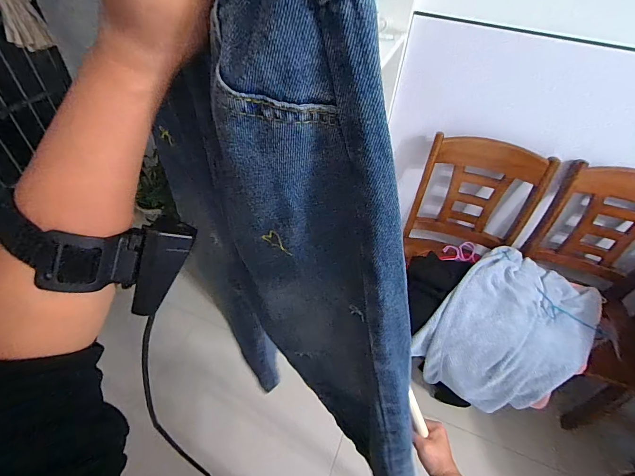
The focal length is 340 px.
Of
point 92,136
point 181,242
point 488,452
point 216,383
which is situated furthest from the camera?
point 216,383

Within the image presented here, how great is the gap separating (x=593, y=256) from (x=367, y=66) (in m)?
1.427

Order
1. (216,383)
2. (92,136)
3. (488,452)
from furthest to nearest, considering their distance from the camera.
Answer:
(216,383) > (488,452) > (92,136)

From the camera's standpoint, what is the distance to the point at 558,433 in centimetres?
122.7

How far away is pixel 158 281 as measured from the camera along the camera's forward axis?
239 millimetres

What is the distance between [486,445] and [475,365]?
0.465 metres

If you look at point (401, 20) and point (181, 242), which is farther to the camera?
point (401, 20)

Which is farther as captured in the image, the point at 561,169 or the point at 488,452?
the point at 488,452

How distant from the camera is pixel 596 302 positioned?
1.135 m

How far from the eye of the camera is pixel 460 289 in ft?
3.762

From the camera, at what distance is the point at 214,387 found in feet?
4.936

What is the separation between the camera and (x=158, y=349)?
4.927 ft

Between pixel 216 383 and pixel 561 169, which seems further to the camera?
pixel 216 383

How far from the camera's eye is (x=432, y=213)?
136.1 cm

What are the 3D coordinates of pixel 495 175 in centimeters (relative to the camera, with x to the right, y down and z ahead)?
(62.8, -22.0, 119.6)

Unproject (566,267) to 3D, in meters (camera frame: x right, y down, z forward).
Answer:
(0.936, 0.110, 1.274)

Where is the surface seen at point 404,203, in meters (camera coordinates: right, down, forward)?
(0.385, -0.153, 1.493)

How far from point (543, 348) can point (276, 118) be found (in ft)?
3.846

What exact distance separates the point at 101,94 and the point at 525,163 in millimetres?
1235

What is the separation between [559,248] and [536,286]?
26.3 cm

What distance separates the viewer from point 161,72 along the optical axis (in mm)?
185

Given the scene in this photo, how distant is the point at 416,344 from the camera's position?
120.7cm

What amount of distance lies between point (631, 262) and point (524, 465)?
32.59 inches
